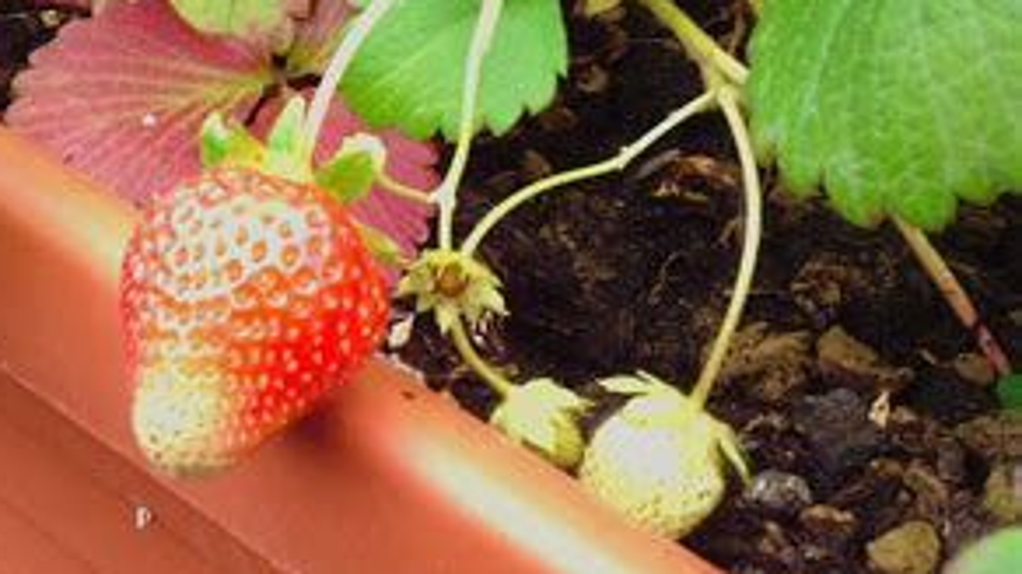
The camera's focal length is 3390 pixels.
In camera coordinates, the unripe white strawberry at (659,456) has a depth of 36.1 centimetres.
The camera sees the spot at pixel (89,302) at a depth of 37.9 centimetres.
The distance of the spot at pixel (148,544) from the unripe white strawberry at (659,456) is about 6.9 centimetres.
